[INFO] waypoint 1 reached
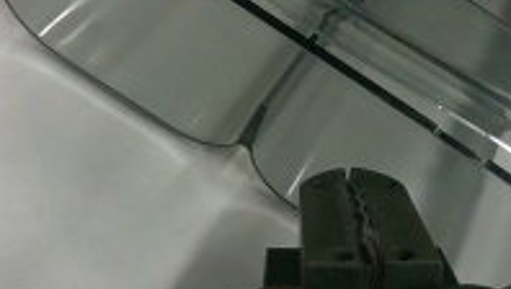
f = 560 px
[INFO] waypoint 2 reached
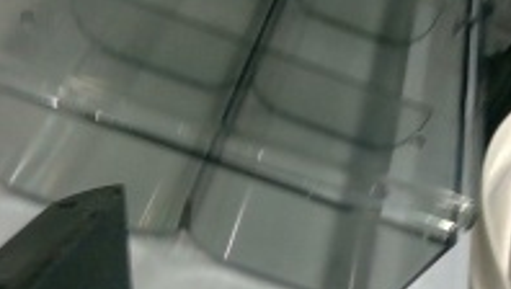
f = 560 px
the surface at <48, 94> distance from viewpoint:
0.12 m
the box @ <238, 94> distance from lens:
0.19 m
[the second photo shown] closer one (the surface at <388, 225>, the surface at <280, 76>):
the surface at <388, 225>
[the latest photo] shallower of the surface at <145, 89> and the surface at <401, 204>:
the surface at <401, 204>
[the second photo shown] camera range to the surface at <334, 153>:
0.19 m
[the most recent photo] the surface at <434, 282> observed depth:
0.17 m
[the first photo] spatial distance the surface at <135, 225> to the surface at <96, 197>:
0.01 m
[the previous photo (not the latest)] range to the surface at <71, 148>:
0.12 m
